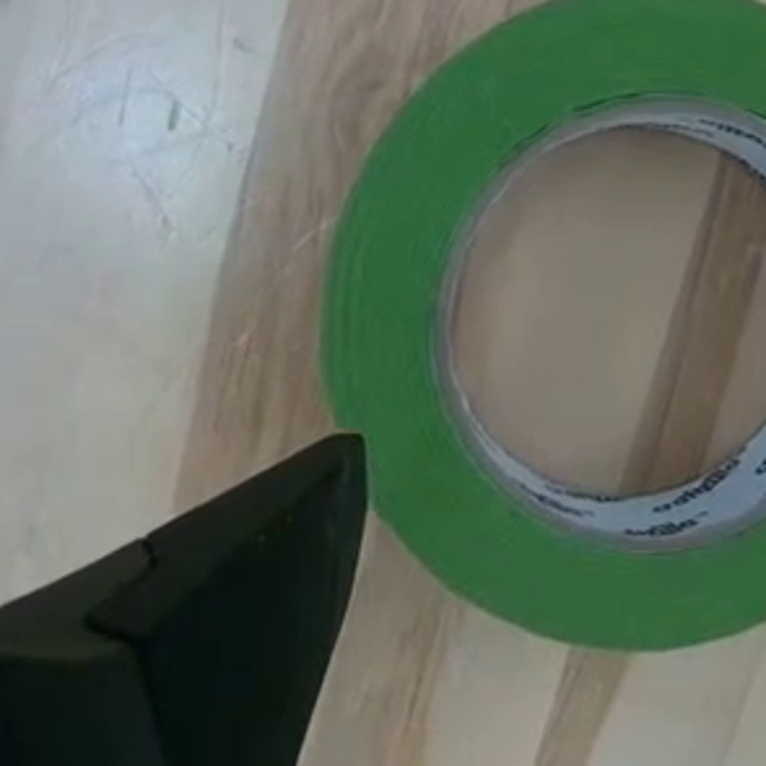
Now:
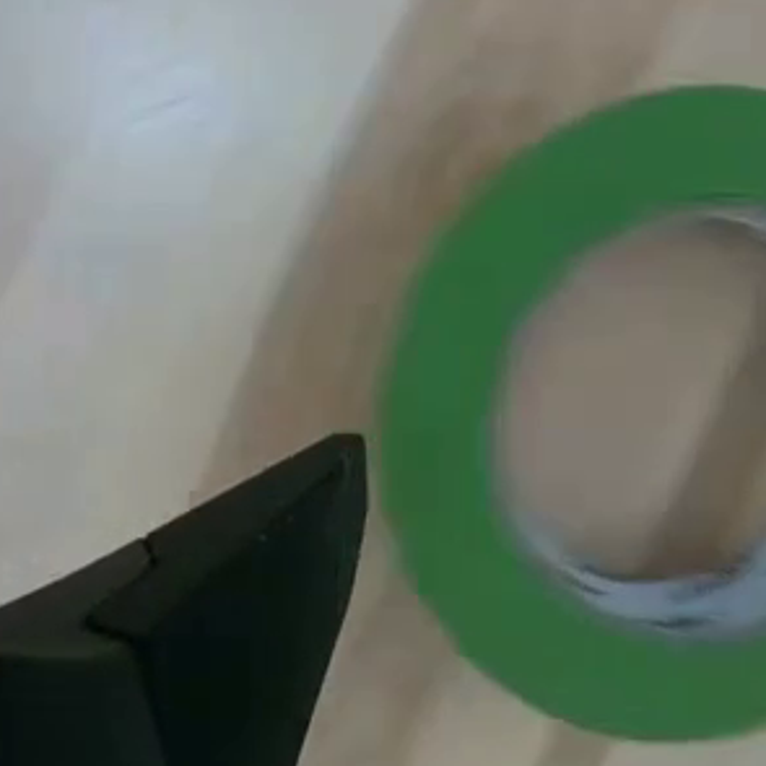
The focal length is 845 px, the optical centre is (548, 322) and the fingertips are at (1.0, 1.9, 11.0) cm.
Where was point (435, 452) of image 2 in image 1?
[396, 399]
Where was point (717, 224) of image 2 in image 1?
[648, 127]
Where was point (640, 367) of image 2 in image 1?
[592, 283]
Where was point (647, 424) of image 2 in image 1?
[608, 340]
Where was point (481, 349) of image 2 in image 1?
[424, 289]
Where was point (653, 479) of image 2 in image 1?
[624, 394]
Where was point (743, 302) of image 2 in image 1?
[694, 200]
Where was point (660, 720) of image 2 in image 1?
[666, 629]
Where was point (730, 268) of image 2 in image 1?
[675, 166]
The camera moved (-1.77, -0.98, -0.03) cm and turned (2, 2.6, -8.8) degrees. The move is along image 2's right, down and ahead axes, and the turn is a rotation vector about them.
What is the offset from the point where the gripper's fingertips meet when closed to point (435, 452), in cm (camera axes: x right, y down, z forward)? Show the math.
Match in image 1: (396, 399)
Lens distortion: small
Without the rotation = (396, 399) rotated by (-2, -2.6, 8.8) degrees = (343, 402)
Disparity in x = 343 - 435 = -92 px
Pixels from centre = 343 - 548 = -205 px
Depth = (focal length · move right - pixels from centre · move ahead) / disparity = (845 · (-1.77) - (-205) · (-0.03)) / (-92) = (-1495.65 - 6.15) / (-92) = -1501.8 / (-92) = 16.3 cm
Right of the camera = (x - centre x) · depth / focal length = (435 - 548) · 16.3 / 845 = -2.2 cm
Down from the camera = (y - centre y) · depth / focal length = (452 - 322) · 16.3 / 845 = 2.5 cm
From the fingertips = (right, down, depth) - fingertips = (-2.2, 2.5, 16.3) - (1.0, 1.9, 11.0) = (-3.2, 0.6, 5.3) cm
Between the fingers? no
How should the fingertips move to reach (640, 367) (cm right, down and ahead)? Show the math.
Match in image 1: (592, 283)
Lens distortion: small
Without the rotation = (592, 283) rotated by (-2, -2.6, 8.8) degrees = (557, 317)
Disparity in x = 557 - 640 = -83 px
Pixels from centre = 557 - 548 = 9 px
Depth = (focal length · move right - pixels from centre · move ahead) / disparity = (845 · (-1.77) - 9 · (-0.03)) / (-83) = (-1495.65 - (-0.27)) / (-83) = -1495.38 / (-83) = 18.0 cm
Right of the camera = (x - centre x) · depth / focal length = (640 - 548) · 18.0 / 845 = 2.0 cm
Down from the camera = (y - centre y) · depth / focal length = (367 - 322) · 18.0 / 845 = 1.0 cm
From the fingertips = (right, down, depth) - fingertips = (2.0, 1.0, 18.0) - (1.0, 1.9, 11.0) = (1.0, -0.9, 7.0) cm
Between the fingers? no
